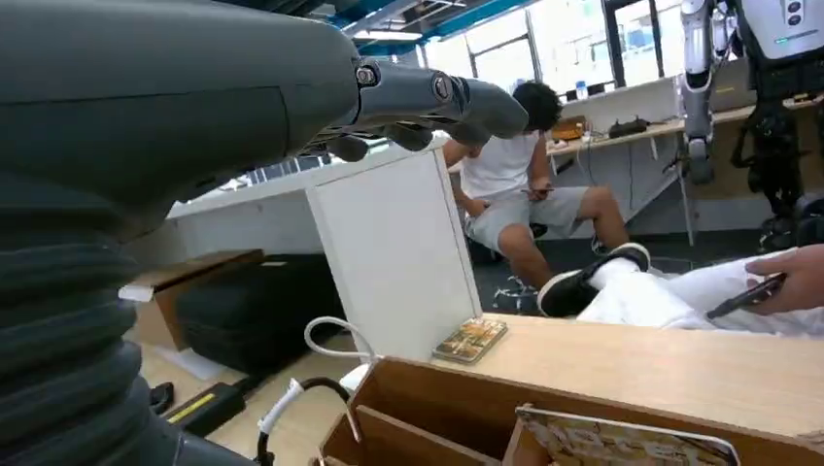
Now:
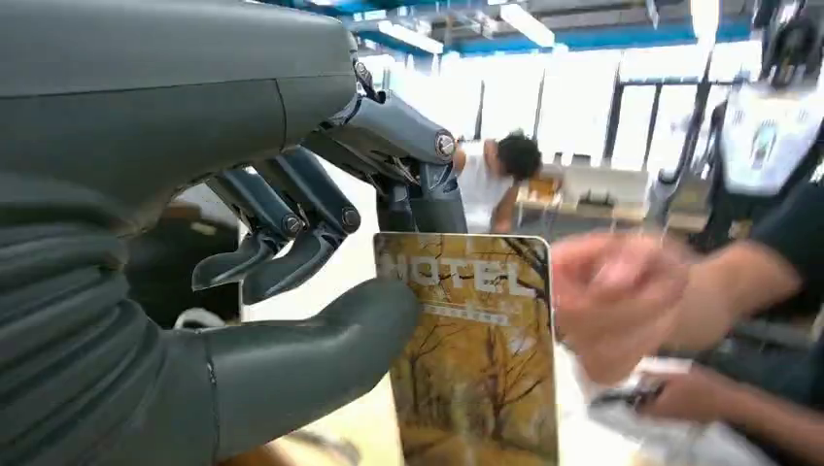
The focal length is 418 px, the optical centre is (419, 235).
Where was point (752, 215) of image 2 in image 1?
[805, 77]
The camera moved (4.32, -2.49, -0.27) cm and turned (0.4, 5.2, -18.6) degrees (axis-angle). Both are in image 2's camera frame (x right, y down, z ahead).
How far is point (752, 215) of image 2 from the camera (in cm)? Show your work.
Match in image 1: (805, 77)
Lens distortion: small
Corrected for the turn = (805, 77) rotated by (-0.4, -5.2, 18.6) degrees = (766, 207)
Disparity in x = 766 - 752 = 14 px
Pixels from centre = 766 - 419 = 347 px
Depth = (focal length × move right - pixels from centre × move ahead) / disparity = (418 × 4.32 - 347 × (-0.27)) / 14 = (1805.76 - (-93.69)) / 14 = 1899.45 / 14 = 135.7 cm
